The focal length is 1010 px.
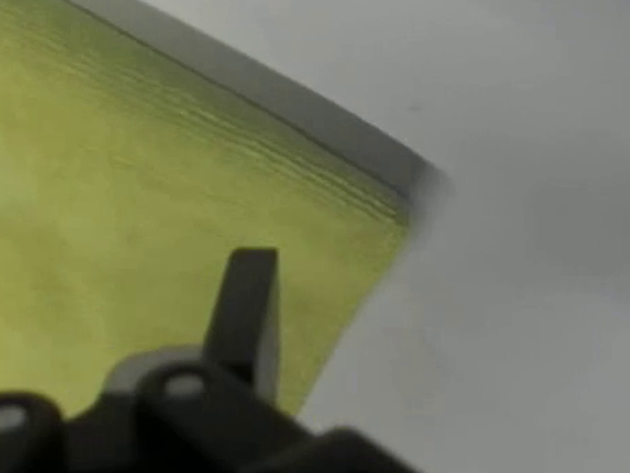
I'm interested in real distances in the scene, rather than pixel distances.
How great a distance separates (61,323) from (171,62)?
8.0cm

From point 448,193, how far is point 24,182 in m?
0.11

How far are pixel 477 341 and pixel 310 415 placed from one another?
5.2cm

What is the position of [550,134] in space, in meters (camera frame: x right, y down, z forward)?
(0.059, -0.025, 0.248)

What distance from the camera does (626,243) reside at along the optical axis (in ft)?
0.85

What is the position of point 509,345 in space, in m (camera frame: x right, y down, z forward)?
(0.052, 0.029, 0.273)

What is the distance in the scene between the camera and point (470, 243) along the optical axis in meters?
0.26

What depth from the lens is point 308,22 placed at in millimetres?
242

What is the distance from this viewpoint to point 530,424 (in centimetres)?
28.3

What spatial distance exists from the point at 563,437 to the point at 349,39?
127mm

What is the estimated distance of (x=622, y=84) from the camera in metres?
0.24

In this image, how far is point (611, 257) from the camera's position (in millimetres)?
260

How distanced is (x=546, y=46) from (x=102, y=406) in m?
0.16

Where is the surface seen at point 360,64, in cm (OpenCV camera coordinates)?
(1.1, -4.2, 24.5)

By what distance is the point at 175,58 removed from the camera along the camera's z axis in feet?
0.81

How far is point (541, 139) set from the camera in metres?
0.25

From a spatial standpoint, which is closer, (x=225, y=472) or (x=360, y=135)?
(x=225, y=472)

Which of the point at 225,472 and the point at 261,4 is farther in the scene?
the point at 261,4

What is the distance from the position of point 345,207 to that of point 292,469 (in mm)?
166

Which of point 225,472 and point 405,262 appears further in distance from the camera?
point 405,262

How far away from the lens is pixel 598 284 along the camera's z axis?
26.3 cm
